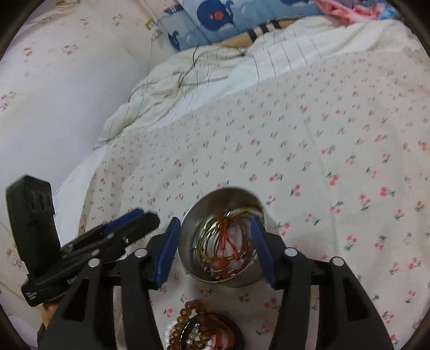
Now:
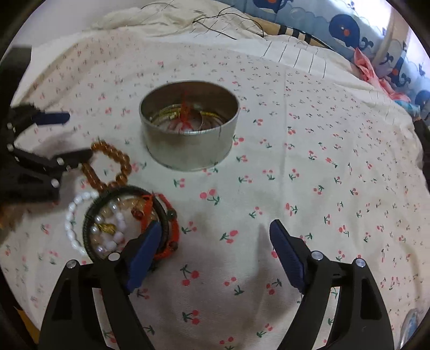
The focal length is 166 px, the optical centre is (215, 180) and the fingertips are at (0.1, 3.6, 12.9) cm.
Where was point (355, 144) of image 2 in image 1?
[400, 130]
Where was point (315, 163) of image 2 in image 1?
[371, 210]
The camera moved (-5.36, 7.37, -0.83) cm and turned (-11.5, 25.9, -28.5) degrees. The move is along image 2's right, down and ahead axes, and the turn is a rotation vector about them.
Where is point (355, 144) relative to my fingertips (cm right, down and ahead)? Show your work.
In image 1: (400, 130)
Lens distortion: too large to triangulate
Depth ≈ 19.8 cm
Right of the camera ≈ 23.5 cm
Down from the camera ≈ -6.0 cm
Offset = (right, down, depth) - fingertips = (23.5, -6.0, 19.8) - (0.1, 3.6, 12.9) = (23.4, -9.6, 6.9) cm
Would the fingertips close on that exact spot? no
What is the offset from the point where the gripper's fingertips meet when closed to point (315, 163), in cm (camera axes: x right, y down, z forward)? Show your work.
In image 1: (371, 210)
Lens distortion: too large to triangulate
Depth ≈ 16.8 cm
Right of the camera ≈ 11.7 cm
Down from the camera ≈ -2.0 cm
Offset = (right, down, depth) - fingertips = (11.7, -2.0, 16.8) - (0.1, 3.6, 12.9) = (11.6, -5.6, 3.9) cm
Would the fingertips close on that exact spot? no
